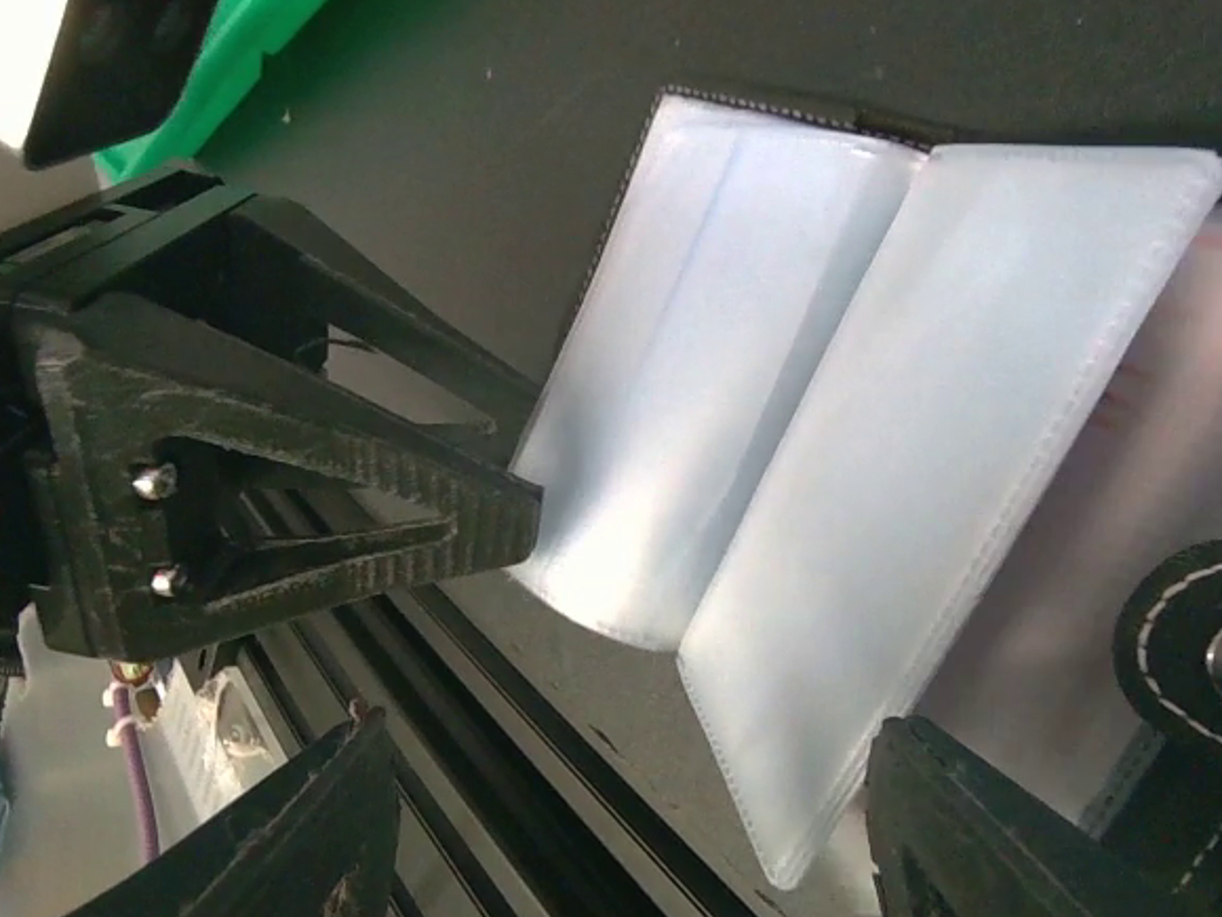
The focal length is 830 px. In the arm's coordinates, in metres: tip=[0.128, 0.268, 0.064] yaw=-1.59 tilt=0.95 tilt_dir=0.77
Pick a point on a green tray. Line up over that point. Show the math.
Green tray: at (268, 3)
Where the gripper would land: (782, 733)
Error right in the picture ≈ -0.209 m
Error up in the picture ≈ 0.234 m
Picture right, in the arm's axes = (cos(yaw), sin(yaw)) = (cos(-1.59), sin(-1.59)) = (-0.019, -1.000)
Picture up, in the arm's axes = (-sin(yaw), cos(yaw)) = (1.000, -0.019)
Move = error right · picture right + error up · picture up = -0.209 · (-0.019, -1.000) + 0.234 · (1.000, -0.019) = (0.238, 0.205) m
Goal = tip + move = (0.128, 0.268) + (0.238, 0.205) = (0.366, 0.473) m
Length of the move = √(0.238² + 0.205²) = 0.314 m
Lined up before the move (within 0.02 m)? 0.314 ≥ 0.02, so no
